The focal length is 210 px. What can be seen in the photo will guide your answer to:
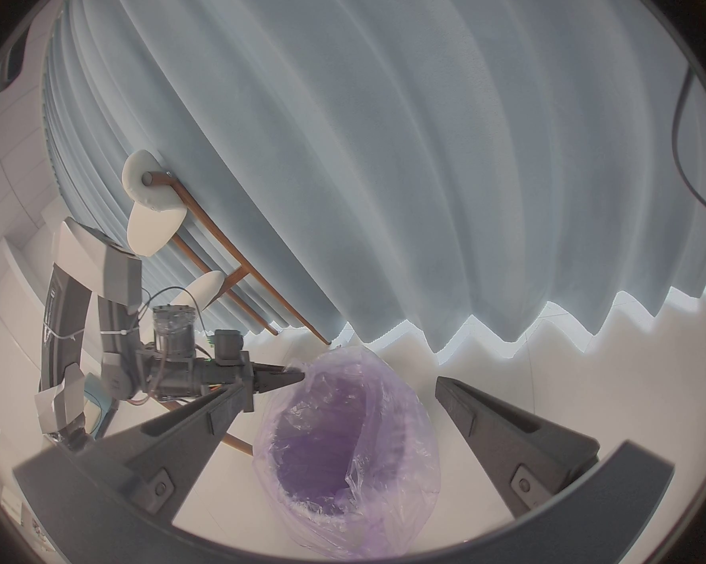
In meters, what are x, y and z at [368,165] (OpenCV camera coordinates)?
(0.020, -0.146, 0.237)

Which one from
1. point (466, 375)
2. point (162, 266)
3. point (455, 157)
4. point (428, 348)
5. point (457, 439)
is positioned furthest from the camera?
point (162, 266)

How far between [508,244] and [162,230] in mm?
848

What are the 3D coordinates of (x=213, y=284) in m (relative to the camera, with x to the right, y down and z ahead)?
(-0.335, 0.005, 0.434)

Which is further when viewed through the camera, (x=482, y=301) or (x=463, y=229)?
(x=482, y=301)

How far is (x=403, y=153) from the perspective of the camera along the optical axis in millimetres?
255

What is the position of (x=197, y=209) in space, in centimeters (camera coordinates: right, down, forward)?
(-36.3, -17.1, 39.1)

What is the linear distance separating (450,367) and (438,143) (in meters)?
0.459

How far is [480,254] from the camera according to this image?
0.337 meters

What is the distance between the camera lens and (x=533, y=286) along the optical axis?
0.275 m

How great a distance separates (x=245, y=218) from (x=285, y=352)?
56.3cm

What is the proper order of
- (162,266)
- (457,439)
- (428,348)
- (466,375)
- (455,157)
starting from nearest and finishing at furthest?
(455,157)
(457,439)
(466,375)
(428,348)
(162,266)

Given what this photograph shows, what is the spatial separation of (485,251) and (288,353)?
758 millimetres

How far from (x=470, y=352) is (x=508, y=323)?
0.396ft

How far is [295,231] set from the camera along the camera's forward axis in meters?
0.394

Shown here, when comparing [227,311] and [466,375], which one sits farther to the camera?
[227,311]

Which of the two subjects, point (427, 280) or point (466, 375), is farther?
point (466, 375)

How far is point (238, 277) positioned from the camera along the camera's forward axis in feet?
1.649

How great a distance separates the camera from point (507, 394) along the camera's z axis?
1.103ft

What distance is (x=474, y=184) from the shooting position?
0.248 m

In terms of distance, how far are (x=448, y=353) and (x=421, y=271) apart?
26.9 centimetres

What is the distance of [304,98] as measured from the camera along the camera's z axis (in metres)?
0.204

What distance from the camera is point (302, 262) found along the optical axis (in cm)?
43.2
